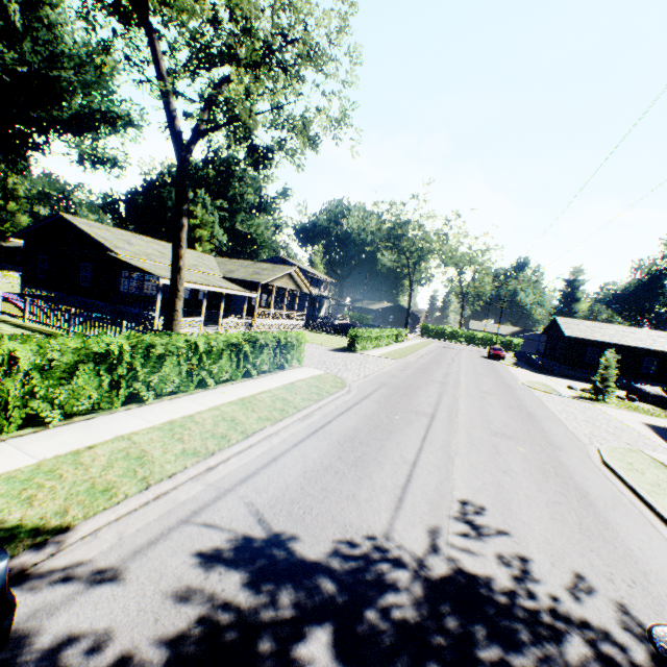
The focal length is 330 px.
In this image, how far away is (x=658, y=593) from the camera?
5.02 m

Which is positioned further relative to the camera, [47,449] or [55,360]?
[55,360]

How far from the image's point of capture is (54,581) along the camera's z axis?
3652mm

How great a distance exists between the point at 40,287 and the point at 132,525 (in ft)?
96.0

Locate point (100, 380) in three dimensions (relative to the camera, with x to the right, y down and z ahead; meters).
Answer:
(-5.40, 1.10, 7.73)

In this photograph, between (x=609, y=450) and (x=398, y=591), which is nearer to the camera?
(x=398, y=591)

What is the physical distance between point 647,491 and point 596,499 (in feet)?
6.54

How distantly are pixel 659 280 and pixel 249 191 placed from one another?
96599 millimetres

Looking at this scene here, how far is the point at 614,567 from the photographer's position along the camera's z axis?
5453 mm

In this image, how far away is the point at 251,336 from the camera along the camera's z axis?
12914mm

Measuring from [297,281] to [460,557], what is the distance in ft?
109

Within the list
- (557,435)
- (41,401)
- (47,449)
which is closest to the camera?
(47,449)

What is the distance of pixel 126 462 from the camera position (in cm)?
595

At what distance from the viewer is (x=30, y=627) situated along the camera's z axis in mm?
3150

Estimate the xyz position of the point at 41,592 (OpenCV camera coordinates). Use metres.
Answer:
(-3.07, 2.72, 3.50)

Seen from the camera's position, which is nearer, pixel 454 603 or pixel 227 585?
pixel 227 585

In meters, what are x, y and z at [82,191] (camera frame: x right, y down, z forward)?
(-55.99, -31.78, 74.50)

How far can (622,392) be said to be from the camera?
30.7 metres

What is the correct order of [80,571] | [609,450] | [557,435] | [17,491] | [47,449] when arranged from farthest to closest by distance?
[557,435], [609,450], [47,449], [17,491], [80,571]

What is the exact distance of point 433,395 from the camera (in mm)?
15953

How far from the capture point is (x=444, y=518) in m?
6.02

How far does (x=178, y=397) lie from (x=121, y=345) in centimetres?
232

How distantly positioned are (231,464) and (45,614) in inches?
138
